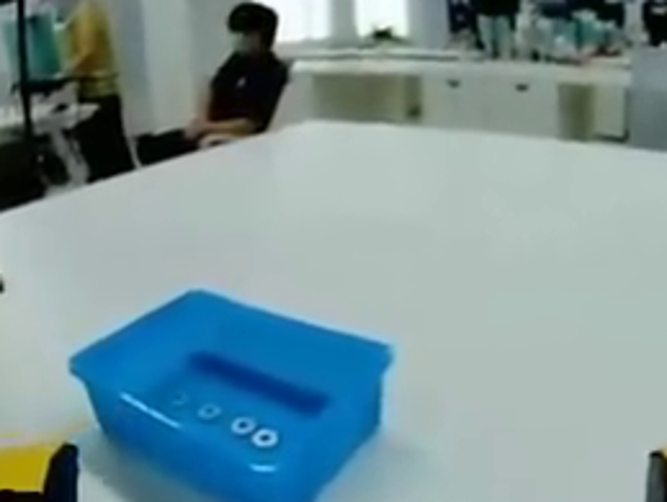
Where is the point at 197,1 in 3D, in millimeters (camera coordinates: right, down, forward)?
(-1058, -1866, 3724)

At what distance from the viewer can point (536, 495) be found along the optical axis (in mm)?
260

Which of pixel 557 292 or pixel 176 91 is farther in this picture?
pixel 176 91

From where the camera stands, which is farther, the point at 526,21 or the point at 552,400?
the point at 526,21

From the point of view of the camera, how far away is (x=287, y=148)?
110.5cm

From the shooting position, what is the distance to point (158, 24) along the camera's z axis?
12.747 feet

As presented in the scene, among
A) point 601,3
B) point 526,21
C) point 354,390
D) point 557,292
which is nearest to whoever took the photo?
point 354,390

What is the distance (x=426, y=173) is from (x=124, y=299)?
53.2cm

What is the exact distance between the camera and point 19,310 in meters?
0.476

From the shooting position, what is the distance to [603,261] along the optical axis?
1.705 ft

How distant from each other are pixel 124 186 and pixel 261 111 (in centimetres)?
145.5

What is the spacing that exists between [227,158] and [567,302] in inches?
29.39

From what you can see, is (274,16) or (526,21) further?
(526,21)

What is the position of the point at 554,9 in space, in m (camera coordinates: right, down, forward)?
(2.248, -2.419, 4.794)

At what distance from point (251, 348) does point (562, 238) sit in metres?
0.389

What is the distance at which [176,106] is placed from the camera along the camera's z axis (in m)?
4.090

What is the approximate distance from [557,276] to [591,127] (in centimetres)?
330.7

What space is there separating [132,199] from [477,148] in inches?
25.50

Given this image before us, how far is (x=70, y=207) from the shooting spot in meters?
0.784

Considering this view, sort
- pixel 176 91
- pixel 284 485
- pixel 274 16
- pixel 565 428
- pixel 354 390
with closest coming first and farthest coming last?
pixel 284 485 < pixel 354 390 < pixel 565 428 < pixel 274 16 < pixel 176 91

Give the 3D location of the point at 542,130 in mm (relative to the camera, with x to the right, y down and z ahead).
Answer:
(1059, -600, 2571)

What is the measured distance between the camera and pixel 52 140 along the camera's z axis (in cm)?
215.9

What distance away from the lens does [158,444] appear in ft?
0.916
